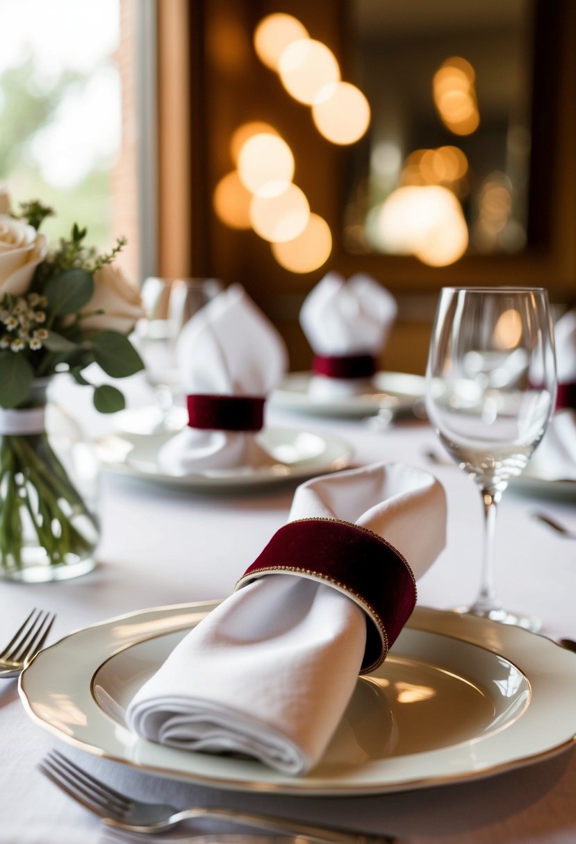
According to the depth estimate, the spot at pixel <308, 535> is 74.5 cm from the camera.
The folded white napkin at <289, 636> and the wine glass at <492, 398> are 30.9 cm apart.
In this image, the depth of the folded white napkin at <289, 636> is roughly 71.1 cm.
